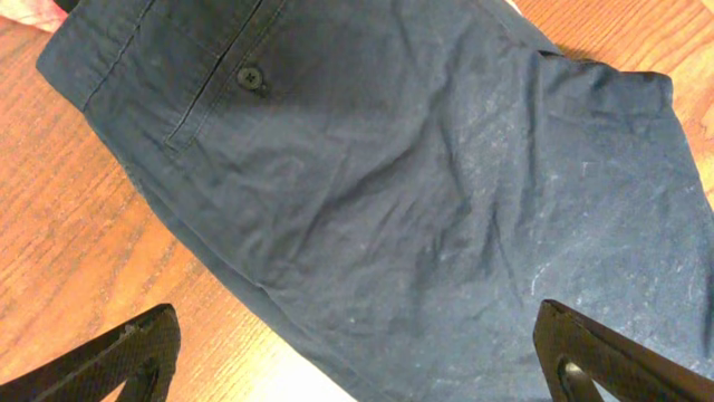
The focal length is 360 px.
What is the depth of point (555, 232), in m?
0.252
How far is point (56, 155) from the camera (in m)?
0.250
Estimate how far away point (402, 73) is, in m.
0.240
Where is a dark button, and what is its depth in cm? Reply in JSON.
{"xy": [249, 77], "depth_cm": 23.5}
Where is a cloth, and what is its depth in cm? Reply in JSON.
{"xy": [424, 190], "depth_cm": 24.8}
